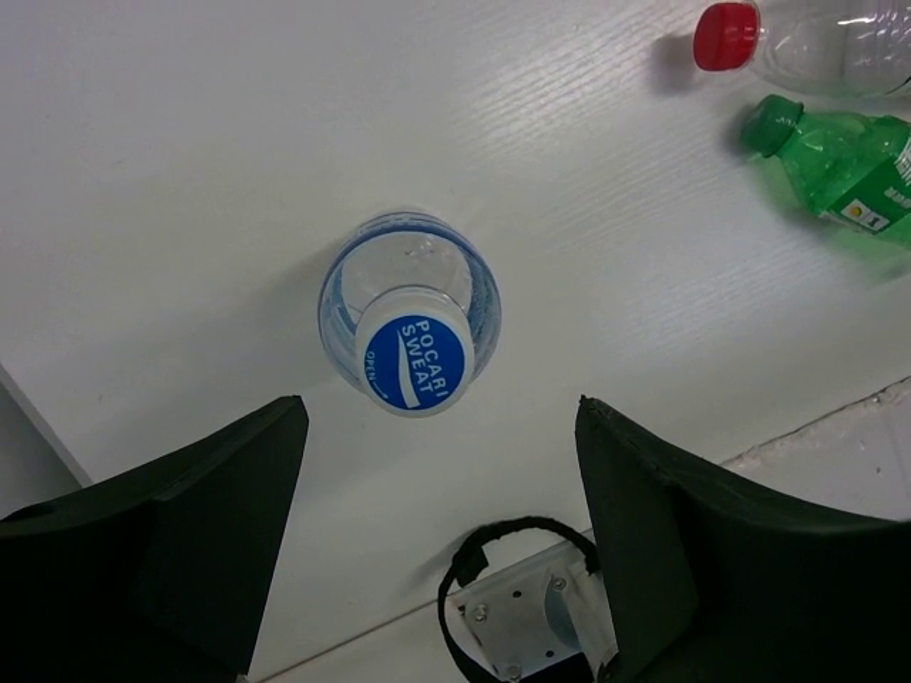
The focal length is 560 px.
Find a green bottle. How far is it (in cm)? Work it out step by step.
Pixel: (846, 162)
Edges: (820, 215), (839, 113)
Size in pixels = √((839 − 820)² + (215 − 113)²) = 104 px
True size ≈ 5.6 cm
Distance = focal length × true size ÷ size in pixels = 560 × 5.6 ÷ 104 = 30.2 cm
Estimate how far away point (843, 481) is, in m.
0.396
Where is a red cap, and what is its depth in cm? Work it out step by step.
Pixel: (726, 36)
Edges: (695, 36), (757, 36)
Size in pixels = 757 − 695 = 62 px
True size ≈ 3.0 cm
Distance = focal length × true size ÷ size in pixels = 560 × 3.0 ÷ 62 = 27.1 cm
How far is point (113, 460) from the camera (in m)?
0.350
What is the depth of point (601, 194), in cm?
33.4
